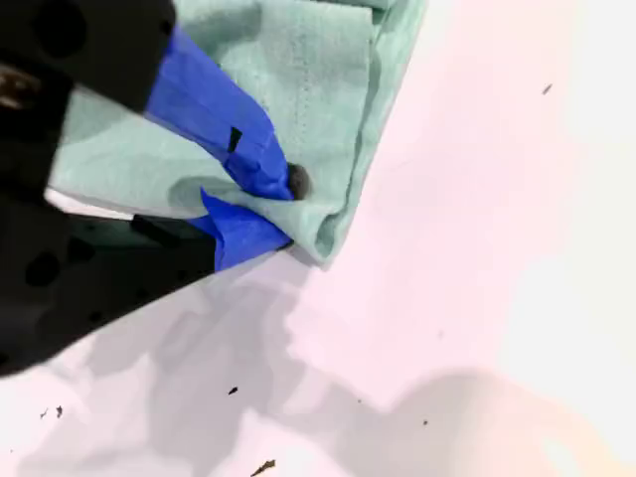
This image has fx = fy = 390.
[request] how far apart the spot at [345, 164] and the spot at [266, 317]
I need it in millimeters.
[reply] 40
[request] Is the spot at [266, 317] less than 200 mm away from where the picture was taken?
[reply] yes
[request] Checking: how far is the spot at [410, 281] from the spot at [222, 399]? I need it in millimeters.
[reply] 52
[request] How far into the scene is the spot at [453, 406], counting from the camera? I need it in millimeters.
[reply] 77
